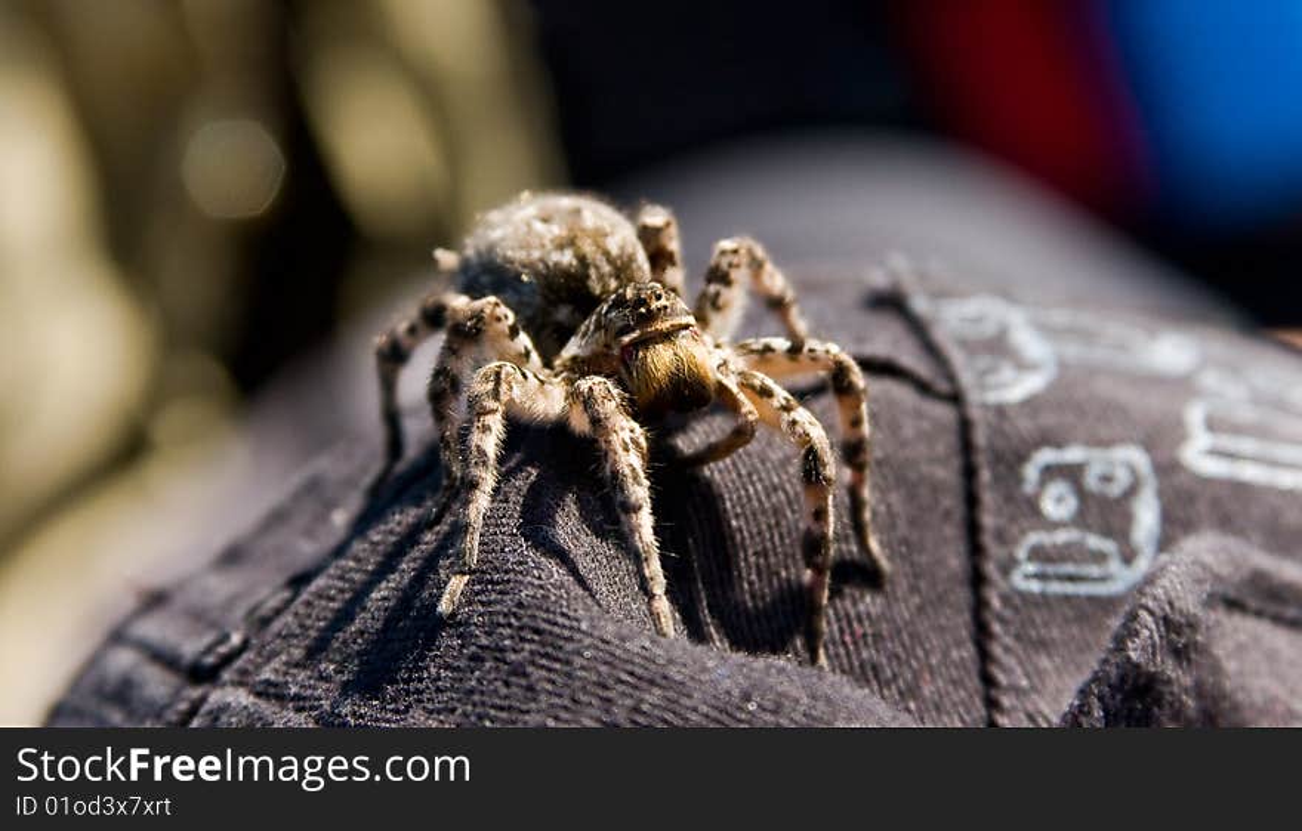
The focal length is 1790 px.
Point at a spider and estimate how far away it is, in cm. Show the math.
Location: (620, 370)
Endpoints: (425, 299), (864, 459)
Apparent span = sqrt((864 - 425)**2 + (459 - 299)**2) = 467 px
Real span ~ 4.2 cm
Distance from the camera = focal length * real span / apparent span = 1790 * 4.2 / 467 = 16.1 cm
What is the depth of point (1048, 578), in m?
0.156
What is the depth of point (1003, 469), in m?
0.161
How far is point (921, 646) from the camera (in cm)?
14.9
